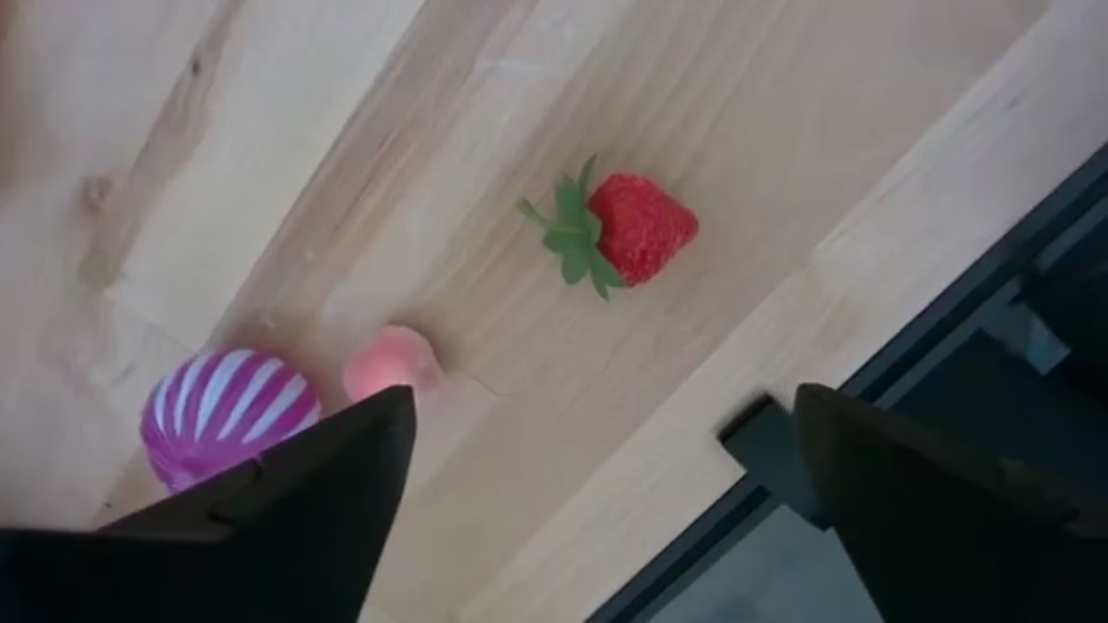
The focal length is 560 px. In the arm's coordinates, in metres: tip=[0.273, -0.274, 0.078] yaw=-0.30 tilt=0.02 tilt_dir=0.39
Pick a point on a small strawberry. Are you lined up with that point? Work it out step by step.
Small strawberry: pixel (620, 232)
Going straight down, the gripper lands at: (586, 292)
Offset right in the picture ≈ 0.008 m
Offset up in the picture ≈ 0.025 m
Picture right, in the arm's axes = (cos(yaw), sin(yaw)) = (cos(-0.30), sin(-0.30)) = (0.955, -0.296)
Picture up, in the arm's axes = (-sin(yaw), cos(yaw)) = (0.296, 0.955)
Move = offset right * picture right + offset up * picture up = 0.008 * (0.955, -0.296) + 0.025 * (0.296, 0.955) = (0.015, 0.022) m
Target = tip + move = (0.273, -0.274) + (0.015, 0.022) = (0.288, -0.252) m
Length of the move = sqrt(0.015^2 + 0.022^2) = 0.027 m
Lined up (within 0.02 m)? 0.027 >= 0.02, so no
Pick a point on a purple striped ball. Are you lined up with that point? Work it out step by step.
Purple striped ball: pixel (236, 400)
Going straight down, the gripper lands at: (586, 292)
Offset right in the picture ≈ -0.106 m
Offset up in the picture ≈ -0.023 m
Picture right, in the arm's axes = (cos(yaw), sin(yaw)) = (cos(-0.30), sin(-0.30)) = (0.955, -0.296)
Picture up, in the arm's axes = (-sin(yaw), cos(yaw)) = (0.296, 0.955)
Move = offset right * picture right + offset up * picture up = -0.106 * (0.955, -0.296) + (-0.023) * (0.296, 0.955) = (-0.108, 0.009) m
Target = tip + move = (0.273, -0.274) + (-0.108, 0.009) = (0.165, -0.265) m
Length of the move = sqrt((-0.108)^2 + 0.009^2) = 0.108 m
Lined up (within 0.02 m)? 0.108 >= 0.02, so no
